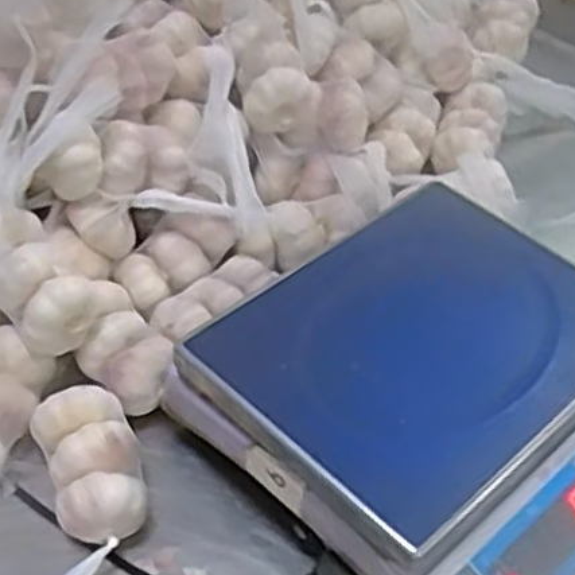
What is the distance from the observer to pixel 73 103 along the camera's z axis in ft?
2.153

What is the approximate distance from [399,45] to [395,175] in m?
0.146

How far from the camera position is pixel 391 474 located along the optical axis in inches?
21.89

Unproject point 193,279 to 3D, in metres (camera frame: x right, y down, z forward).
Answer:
(-0.076, -0.006, 0.710)

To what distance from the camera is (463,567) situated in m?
0.522

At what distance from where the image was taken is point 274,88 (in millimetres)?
759

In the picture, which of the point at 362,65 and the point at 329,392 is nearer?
the point at 329,392

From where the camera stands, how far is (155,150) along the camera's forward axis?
69.8cm

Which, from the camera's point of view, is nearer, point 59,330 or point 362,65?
point 59,330

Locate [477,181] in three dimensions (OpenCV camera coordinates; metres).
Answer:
(0.170, -0.094, 0.814)

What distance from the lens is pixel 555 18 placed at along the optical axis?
1101 mm

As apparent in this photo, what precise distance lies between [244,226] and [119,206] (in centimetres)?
10.1

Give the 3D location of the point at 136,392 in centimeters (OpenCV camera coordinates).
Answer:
(-10.9, 7.6, 63.0)

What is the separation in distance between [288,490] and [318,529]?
1.24 inches

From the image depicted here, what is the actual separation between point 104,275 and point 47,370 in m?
0.098

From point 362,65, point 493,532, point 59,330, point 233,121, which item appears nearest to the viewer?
point 493,532

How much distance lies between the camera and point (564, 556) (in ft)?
1.805

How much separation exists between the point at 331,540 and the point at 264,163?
0.391 meters

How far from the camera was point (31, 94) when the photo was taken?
25.86 inches

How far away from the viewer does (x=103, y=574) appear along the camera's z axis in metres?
0.573

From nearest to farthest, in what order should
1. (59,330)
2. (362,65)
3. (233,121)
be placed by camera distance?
(59,330) < (233,121) < (362,65)

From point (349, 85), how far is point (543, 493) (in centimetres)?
40.5

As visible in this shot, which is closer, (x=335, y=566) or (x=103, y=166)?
(x=335, y=566)
